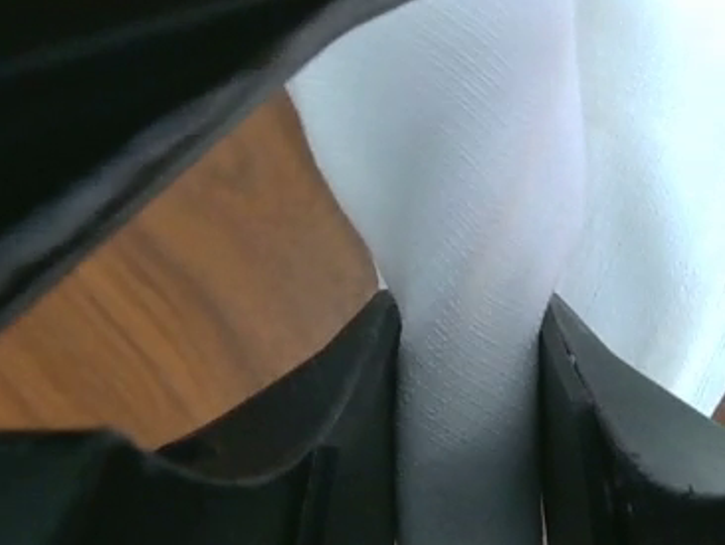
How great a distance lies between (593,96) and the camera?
0.15 metres

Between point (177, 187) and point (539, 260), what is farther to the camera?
point (177, 187)

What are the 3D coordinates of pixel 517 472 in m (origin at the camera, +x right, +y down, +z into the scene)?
(0.024, 0.031, 0.120)

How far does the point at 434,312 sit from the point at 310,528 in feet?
0.19

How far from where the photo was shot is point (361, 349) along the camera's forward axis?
11.1 cm

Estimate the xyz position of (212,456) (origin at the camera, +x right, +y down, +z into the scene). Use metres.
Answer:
(-0.013, 0.017, 0.074)

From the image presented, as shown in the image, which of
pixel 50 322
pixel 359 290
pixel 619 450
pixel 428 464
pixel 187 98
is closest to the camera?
pixel 187 98

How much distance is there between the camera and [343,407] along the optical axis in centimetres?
9.0

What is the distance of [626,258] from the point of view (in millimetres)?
153

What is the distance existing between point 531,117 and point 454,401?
0.05 metres

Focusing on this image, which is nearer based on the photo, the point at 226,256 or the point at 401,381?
the point at 401,381

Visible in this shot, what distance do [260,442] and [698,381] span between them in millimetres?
109

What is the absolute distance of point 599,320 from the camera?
6.24 inches

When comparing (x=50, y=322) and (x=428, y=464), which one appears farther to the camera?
(x=50, y=322)

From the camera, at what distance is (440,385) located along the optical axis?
0.12 meters

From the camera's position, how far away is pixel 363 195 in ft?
0.45

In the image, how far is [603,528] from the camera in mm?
67

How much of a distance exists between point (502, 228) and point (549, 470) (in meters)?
0.04

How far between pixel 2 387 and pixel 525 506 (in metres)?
0.15

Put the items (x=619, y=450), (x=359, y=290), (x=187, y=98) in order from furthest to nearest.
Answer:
(x=359, y=290), (x=619, y=450), (x=187, y=98)

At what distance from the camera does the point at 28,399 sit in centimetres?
21.1

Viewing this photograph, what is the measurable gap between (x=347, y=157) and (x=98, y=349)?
9.4 cm

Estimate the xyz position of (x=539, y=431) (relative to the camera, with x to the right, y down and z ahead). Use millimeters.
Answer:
(28, 25, 124)
